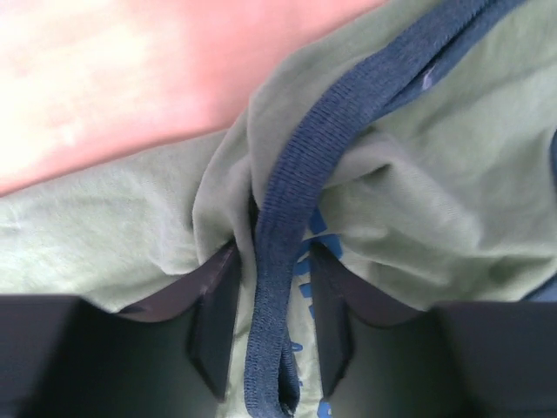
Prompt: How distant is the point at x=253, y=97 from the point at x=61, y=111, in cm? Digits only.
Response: 9

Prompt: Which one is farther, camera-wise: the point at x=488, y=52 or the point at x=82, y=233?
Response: point at x=82, y=233

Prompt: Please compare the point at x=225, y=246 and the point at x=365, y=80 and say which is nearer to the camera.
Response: point at x=365, y=80

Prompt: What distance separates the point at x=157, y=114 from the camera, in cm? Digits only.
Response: 14

